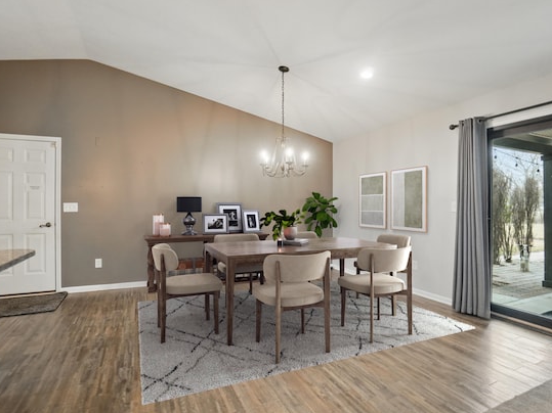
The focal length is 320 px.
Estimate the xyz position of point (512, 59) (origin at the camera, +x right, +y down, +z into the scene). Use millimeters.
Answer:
(2038, -1268, 2802)

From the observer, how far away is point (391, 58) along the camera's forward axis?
310 cm

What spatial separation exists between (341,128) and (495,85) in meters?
2.24

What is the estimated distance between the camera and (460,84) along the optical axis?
334 centimetres

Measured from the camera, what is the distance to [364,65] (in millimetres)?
3315

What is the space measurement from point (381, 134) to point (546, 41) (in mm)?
2343

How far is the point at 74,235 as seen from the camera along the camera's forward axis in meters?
4.21

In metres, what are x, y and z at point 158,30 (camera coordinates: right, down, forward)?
(-1.23, -1.84, 3.27)

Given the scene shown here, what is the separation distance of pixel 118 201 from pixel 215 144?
1.68 m

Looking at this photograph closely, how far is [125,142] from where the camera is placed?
14.6 feet

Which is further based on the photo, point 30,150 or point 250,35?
point 30,150

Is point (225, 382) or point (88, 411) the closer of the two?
point (88, 411)

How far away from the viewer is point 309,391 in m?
2.00

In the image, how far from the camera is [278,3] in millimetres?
2596

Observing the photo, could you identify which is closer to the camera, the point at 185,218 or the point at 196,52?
the point at 196,52

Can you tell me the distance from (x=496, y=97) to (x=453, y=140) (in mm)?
589

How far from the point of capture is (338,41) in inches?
116

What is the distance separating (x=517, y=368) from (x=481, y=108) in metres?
2.55

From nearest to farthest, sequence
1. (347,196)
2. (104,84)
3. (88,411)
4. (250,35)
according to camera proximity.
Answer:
(88,411)
(250,35)
(104,84)
(347,196)

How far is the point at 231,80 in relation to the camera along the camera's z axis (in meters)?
4.22

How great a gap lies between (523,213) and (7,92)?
20.1 feet

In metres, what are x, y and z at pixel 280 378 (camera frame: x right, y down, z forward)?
(0.02, 1.16, 2.14)

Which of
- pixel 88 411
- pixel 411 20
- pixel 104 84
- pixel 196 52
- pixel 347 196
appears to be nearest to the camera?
pixel 88 411
